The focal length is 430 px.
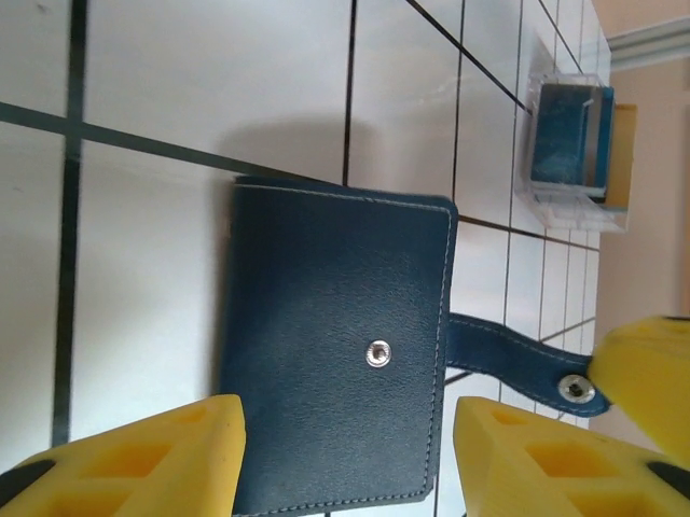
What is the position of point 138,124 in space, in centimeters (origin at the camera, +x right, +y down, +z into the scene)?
(-5.4, -3.6, 11.1)

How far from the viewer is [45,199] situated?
0.314 feet

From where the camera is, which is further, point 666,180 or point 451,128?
point 666,180

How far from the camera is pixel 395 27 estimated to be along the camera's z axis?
19.8 cm

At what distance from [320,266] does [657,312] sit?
684 millimetres

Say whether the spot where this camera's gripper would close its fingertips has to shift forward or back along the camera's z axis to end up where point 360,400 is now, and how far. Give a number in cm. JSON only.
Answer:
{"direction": "forward", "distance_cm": 4.4}

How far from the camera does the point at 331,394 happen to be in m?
0.134

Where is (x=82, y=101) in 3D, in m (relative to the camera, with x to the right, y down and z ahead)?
(-0.062, -0.038, 0.101)

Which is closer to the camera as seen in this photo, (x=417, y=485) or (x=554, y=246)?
(x=417, y=485)

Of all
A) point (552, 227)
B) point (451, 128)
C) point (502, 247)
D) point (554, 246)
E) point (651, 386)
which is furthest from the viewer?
point (554, 246)

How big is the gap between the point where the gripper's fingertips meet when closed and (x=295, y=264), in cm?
5.1

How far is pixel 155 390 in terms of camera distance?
0.118m

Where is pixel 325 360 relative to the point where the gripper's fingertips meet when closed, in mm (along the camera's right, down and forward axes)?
(-7, -3, 40)

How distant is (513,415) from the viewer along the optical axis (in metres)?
0.079

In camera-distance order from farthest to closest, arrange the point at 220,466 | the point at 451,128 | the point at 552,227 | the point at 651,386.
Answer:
the point at 552,227
the point at 451,128
the point at 651,386
the point at 220,466

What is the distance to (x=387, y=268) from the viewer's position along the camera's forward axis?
138 millimetres

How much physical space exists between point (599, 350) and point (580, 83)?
294 millimetres

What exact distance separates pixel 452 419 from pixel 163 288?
209 millimetres

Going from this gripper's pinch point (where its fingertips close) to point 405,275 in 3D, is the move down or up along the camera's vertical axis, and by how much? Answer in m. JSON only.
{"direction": "up", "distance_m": 0.030}

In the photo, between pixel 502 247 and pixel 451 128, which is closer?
pixel 451 128

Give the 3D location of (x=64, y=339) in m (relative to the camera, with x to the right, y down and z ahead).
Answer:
(-0.066, 0.019, 0.100)

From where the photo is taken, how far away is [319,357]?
13.3 cm

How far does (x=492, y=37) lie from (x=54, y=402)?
313 mm

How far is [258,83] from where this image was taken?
0.140 m

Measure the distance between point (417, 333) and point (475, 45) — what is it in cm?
21.2

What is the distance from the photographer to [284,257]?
0.423 ft

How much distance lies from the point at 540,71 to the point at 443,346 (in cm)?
33.1
